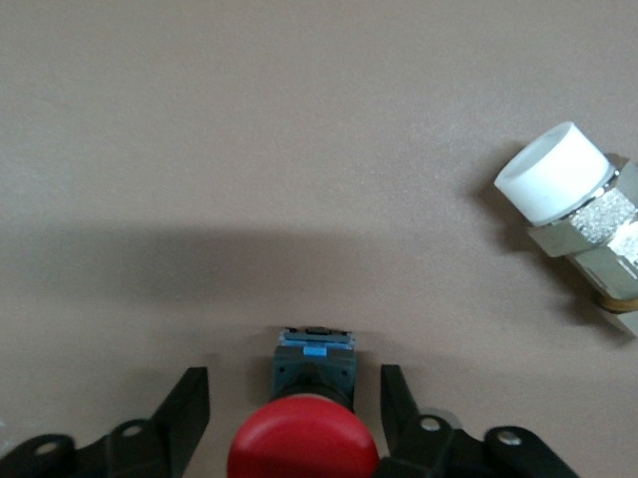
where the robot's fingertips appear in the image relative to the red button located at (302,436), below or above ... above
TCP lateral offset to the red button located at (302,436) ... right by 0.6 centimetres
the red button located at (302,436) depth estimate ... 9.8 centimetres
